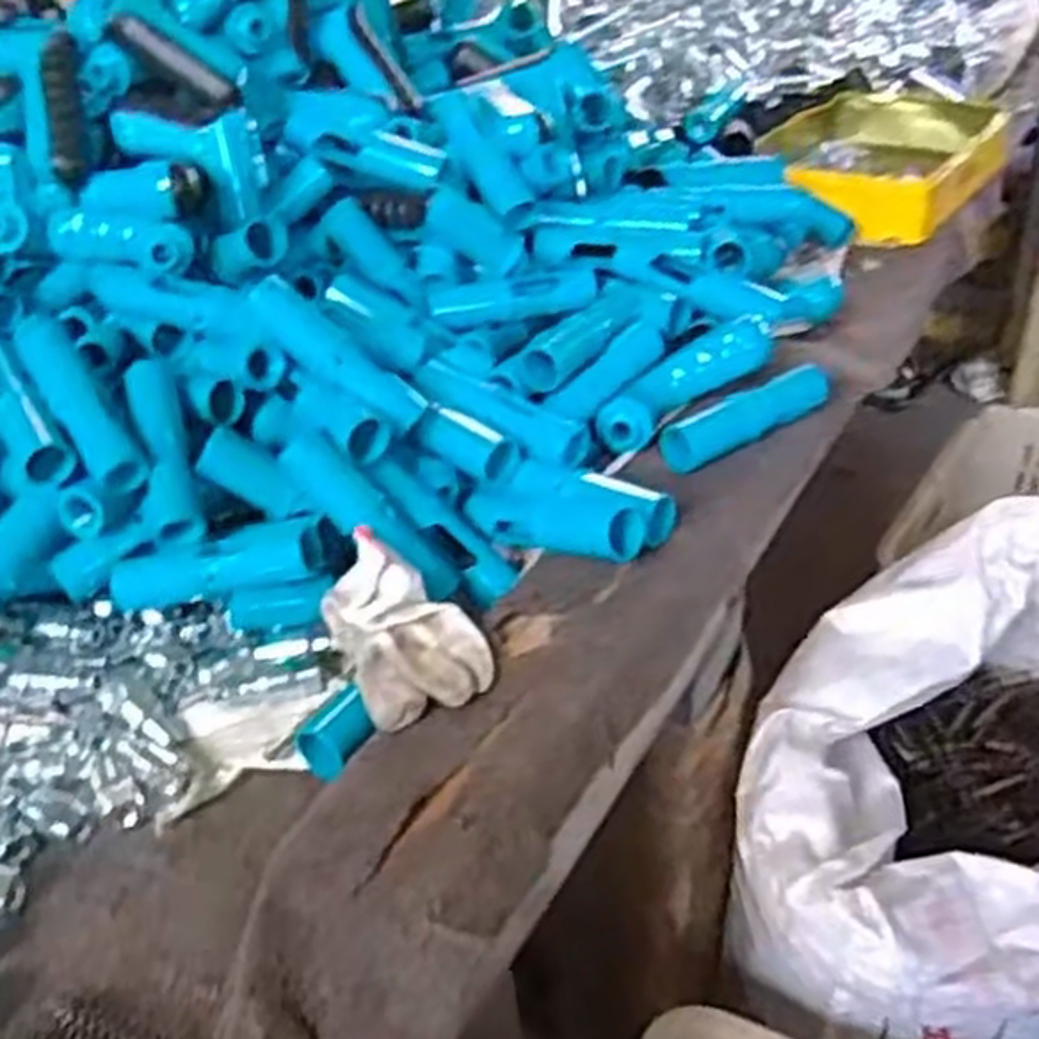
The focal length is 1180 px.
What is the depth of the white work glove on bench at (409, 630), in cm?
59.5
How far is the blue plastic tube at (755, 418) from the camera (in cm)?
74.6
